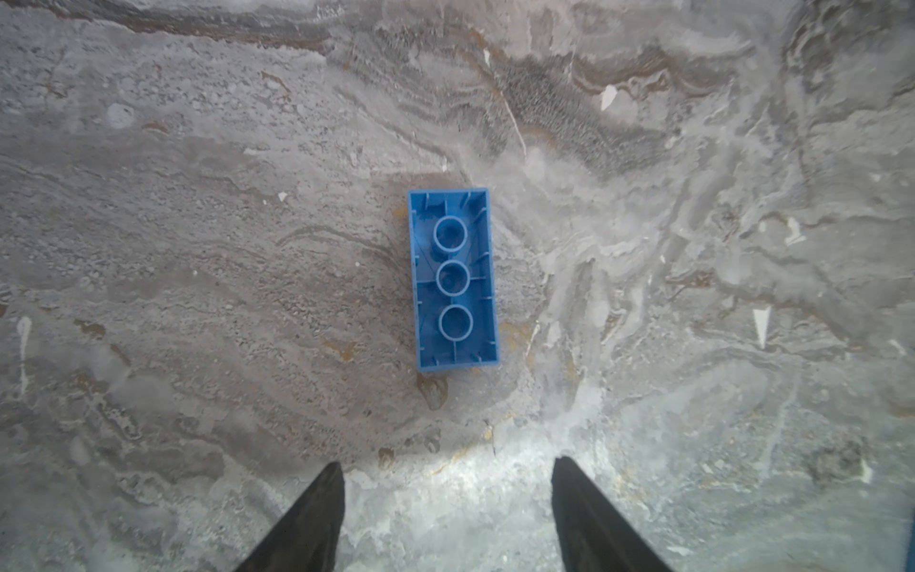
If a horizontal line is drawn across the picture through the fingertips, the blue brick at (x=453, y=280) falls above it.
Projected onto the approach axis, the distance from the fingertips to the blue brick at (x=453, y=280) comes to 5.3 cm.
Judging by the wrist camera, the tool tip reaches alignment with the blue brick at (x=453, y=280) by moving up.
